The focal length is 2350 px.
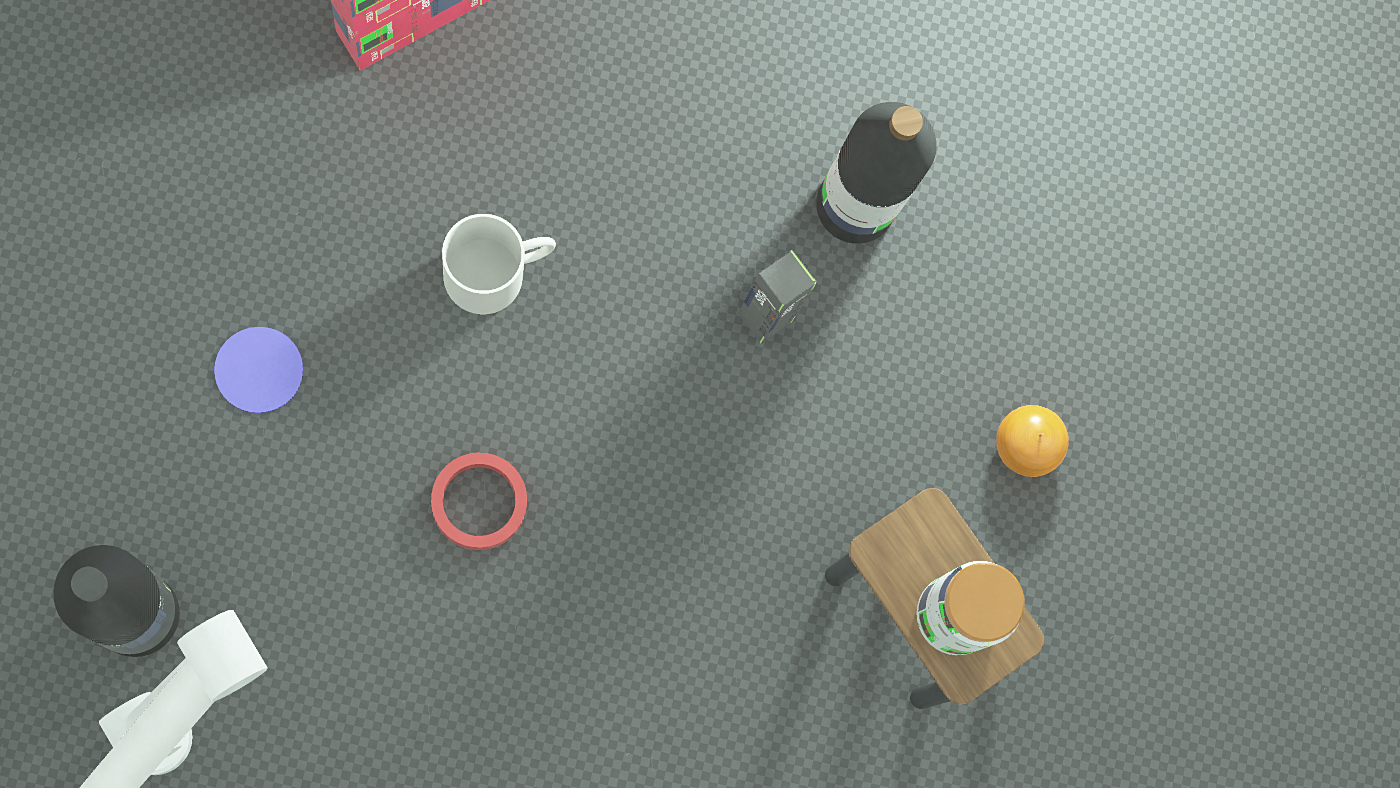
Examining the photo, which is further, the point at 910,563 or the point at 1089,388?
the point at 1089,388

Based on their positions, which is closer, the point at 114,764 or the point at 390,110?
the point at 114,764

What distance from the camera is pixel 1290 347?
2.590 meters

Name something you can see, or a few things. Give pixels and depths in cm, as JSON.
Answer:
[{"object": "coaster", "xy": [258, 370], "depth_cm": 247.2}, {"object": "bottle", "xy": [876, 172], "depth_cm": 232.6}]

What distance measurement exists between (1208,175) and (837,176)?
467mm

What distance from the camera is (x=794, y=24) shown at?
2.603m

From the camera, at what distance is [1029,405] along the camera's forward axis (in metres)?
2.503

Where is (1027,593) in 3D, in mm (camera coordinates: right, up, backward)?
(350, -213, -2511)

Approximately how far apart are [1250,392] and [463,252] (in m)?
0.872

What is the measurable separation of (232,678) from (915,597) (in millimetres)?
673

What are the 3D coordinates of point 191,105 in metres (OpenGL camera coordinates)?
(-0.546, 0.310, -2.522)

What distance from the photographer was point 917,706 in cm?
246.5

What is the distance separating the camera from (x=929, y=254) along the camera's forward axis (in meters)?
2.570

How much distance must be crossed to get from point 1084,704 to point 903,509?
342 mm

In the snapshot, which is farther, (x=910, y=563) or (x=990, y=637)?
(x=910, y=563)

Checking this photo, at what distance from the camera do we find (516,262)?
8.268 feet

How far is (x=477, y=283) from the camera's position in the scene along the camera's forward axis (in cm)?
251.2

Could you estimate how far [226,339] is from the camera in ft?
8.134
